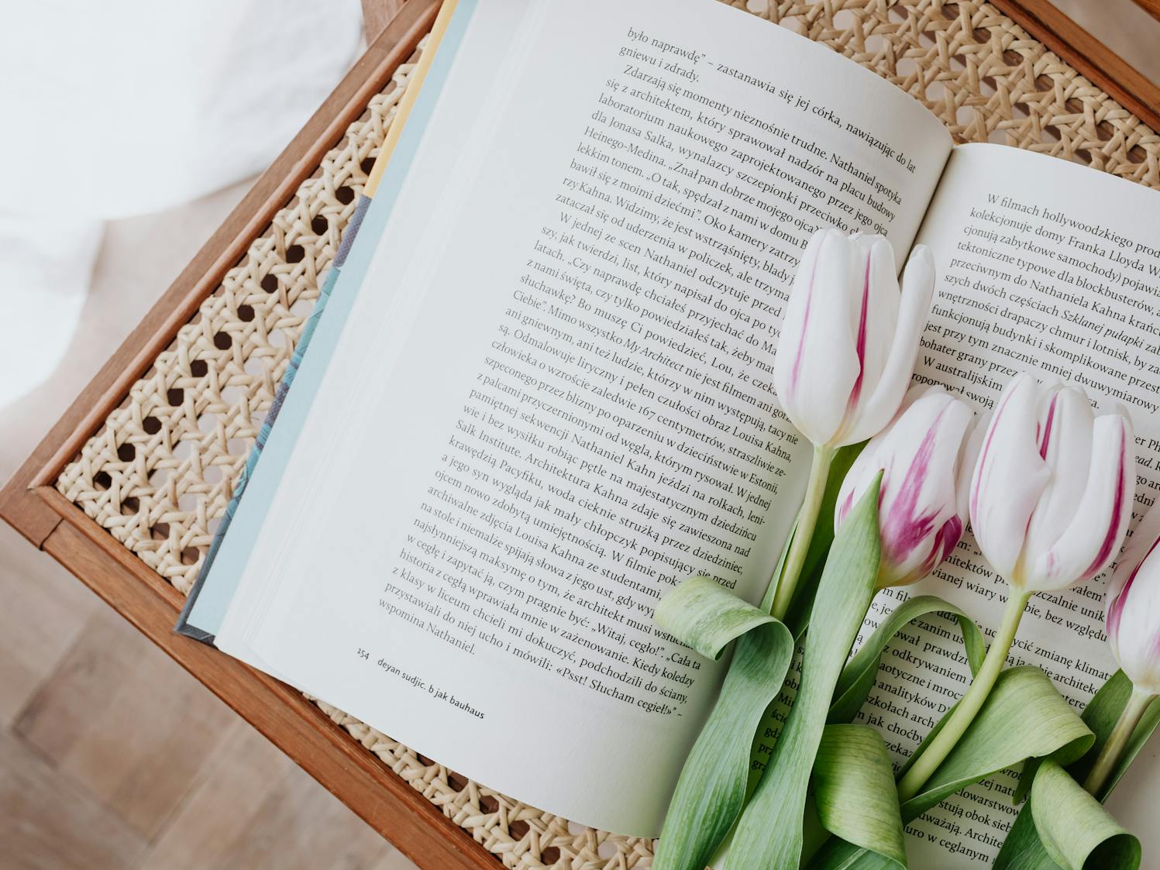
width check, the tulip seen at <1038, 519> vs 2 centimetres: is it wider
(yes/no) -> yes
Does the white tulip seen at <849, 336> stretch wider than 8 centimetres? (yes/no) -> no
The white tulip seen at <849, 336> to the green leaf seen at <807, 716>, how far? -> 10.8 centimetres
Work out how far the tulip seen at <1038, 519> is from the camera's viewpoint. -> 40.1 centimetres
